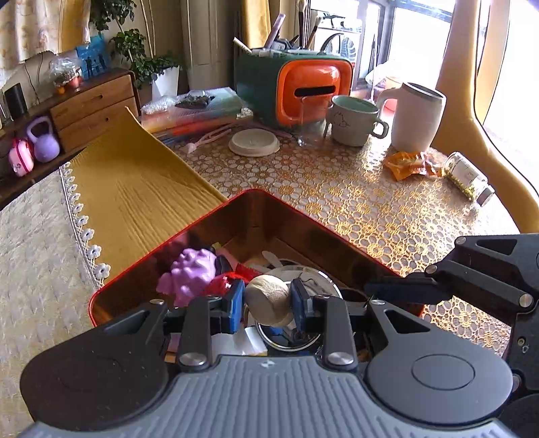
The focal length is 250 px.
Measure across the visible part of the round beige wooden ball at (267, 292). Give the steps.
Actual size ≈ 3.0 cm
Opposite edges: (265, 274), (271, 326)
Size in the image = √((271 − 265)² + (326 − 274)²) = 52 px
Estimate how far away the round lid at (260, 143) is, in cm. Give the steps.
Actual size ≈ 8.3 cm
Opposite edges: (228, 143), (279, 143)
Size in the image = 279 − 228 = 51 px
Depth = focal length × actual size / size in the image = 250 × 8.3 / 51 = 40.7 cm
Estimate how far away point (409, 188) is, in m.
0.346
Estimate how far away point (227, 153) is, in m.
0.392
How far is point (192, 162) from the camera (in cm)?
37.3
